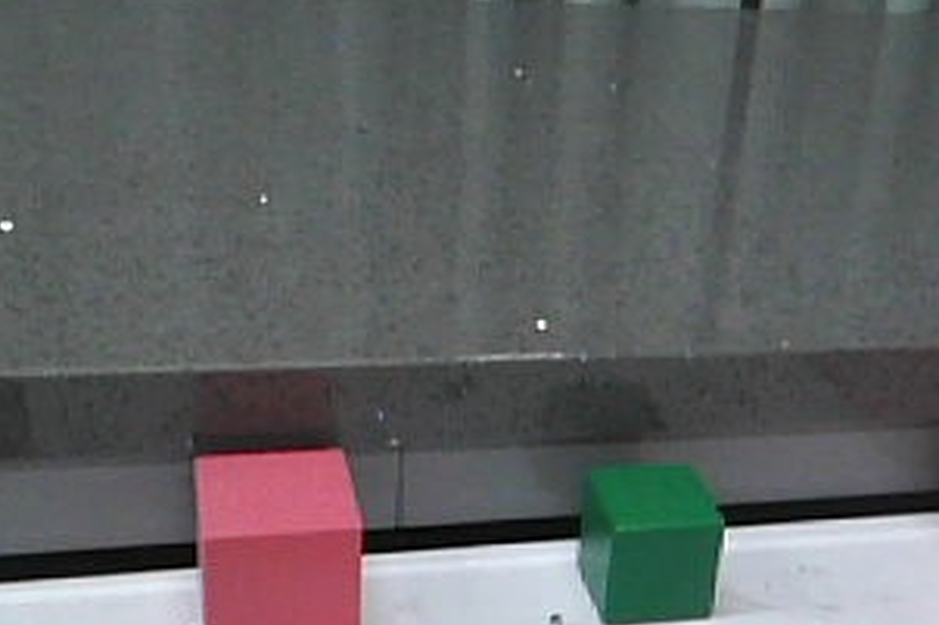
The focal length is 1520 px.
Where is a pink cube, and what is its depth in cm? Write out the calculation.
Location: (275, 511)
Endpoints: (200, 561), (358, 553)
Size in the image = √((358 − 200)² + (561 − 553)²) = 158 px
Real size ≈ 5.8 cm
Distance from the camera = focal length × real size ÷ size in the image = 1520 × 5.8 ÷ 158 = 55.8 cm
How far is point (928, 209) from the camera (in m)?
0.858
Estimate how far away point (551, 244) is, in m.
0.758
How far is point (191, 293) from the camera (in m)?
0.668
